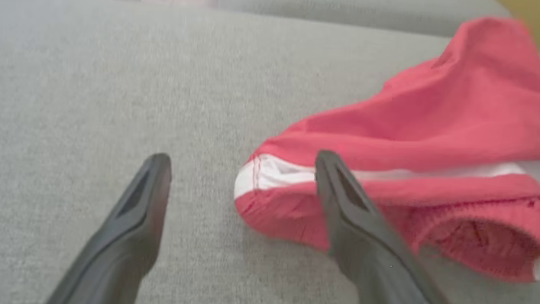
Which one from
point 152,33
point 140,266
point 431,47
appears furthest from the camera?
point 431,47

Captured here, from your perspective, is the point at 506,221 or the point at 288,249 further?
the point at 288,249

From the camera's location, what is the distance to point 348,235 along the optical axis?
0.274 feet

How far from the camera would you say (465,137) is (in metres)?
0.20

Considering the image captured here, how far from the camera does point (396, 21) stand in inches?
25.79

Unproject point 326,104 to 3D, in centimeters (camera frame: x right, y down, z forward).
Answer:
(4.4, -3.7, 29.4)

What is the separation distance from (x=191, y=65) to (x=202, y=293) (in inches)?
7.50

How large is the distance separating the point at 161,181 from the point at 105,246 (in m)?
0.03

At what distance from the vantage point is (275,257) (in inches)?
7.63

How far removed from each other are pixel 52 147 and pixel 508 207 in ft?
0.79

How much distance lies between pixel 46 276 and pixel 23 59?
19.1 cm

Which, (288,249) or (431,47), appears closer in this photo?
(288,249)

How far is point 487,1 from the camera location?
768mm

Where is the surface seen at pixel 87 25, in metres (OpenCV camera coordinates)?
(-0.170, -0.118, 0.329)

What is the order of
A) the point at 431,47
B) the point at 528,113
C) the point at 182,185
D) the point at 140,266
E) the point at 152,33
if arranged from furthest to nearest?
1. the point at 431,47
2. the point at 152,33
3. the point at 528,113
4. the point at 182,185
5. the point at 140,266

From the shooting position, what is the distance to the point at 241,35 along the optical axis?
1.197ft

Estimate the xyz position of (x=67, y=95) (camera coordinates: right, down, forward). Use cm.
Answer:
(-14.0, -3.9, 24.7)

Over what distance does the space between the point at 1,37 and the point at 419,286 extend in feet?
1.18

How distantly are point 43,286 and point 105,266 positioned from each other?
0.396 ft

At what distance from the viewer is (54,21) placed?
0.33 m

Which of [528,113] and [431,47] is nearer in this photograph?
[528,113]

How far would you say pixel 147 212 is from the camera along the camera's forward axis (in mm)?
83

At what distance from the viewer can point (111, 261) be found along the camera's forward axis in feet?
0.23
